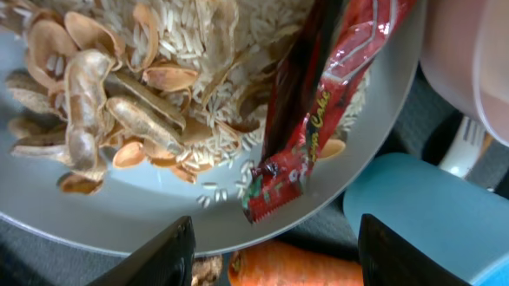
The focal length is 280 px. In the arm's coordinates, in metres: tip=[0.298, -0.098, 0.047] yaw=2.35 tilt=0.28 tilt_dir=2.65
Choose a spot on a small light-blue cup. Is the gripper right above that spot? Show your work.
Small light-blue cup: at (489, 241)
Going straight down, the gripper lands at: (265, 202)
Gap right in the picture ≈ 0.071 m
Gap up in the picture ≈ -0.004 m
Picture right, in the arm's axes = (cos(yaw), sin(yaw)) = (cos(2.35), sin(2.35)) = (-0.703, 0.711)
Picture up, in the arm's axes = (-sin(yaw), cos(yaw)) = (-0.711, -0.703)
Move = gap right · picture right + gap up · picture up = 0.071 · (-0.703, 0.711) + (-0.004) · (-0.711, -0.703) = (-0.047, 0.053) m
New position = tip + move = (0.298, -0.098) + (-0.047, 0.053) = (0.251, -0.045) m
Length of the move = √((-0.047)² + 0.053²) = 0.071 m
Lined up (within 0.02 m)? 0.071 ≥ 0.02, so no
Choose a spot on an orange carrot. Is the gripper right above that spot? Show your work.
Orange carrot: at (273, 263)
Going straight down, the gripper lands at: (265, 202)
Gap right in the picture ≈ 0.008 m
Gap up in the picture ≈ -0.052 m
Picture right, in the arm's axes = (cos(yaw), sin(yaw)) = (cos(2.35), sin(2.35)) = (-0.703, 0.711)
Picture up, in the arm's axes = (-sin(yaw), cos(yaw)) = (-0.711, -0.703)
Move = gap right · picture right + gap up · picture up = 0.008 · (-0.703, 0.711) + (-0.052) · (-0.711, -0.703) = (0.031, 0.042) m
New position = tip + move = (0.298, -0.098) + (0.031, 0.042) = (0.329, -0.056) m
Length of the move = √(0.031² + 0.042²) = 0.052 m
Lined up (within 0.02 m)? 0.052 ≥ 0.02, so no
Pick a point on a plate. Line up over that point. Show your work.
Plate: at (107, 222)
Going straight down, the gripper lands at: (265, 202)
Gap right in the picture ≈ -0.066 m
Gap up in the picture ≈ -0.018 m
Picture right, in the arm's axes = (cos(yaw), sin(yaw)) = (cos(2.35), sin(2.35)) = (-0.703, 0.711)
Picture up, in the arm's axes = (-sin(yaw), cos(yaw)) = (-0.711, -0.703)
Move = gap right · picture right + gap up · picture up = -0.066 · (-0.703, 0.711) + (-0.018) · (-0.711, -0.703) = (0.059, -0.034) m
New position = tip + move = (0.298, -0.098) + (0.059, -0.034) = (0.357, -0.132) m
Length of the move = √(0.059² + (-0.034)²) = 0.068 m
Lined up before the move (within 0.02 m)? 0.068 ≥ 0.02, so no
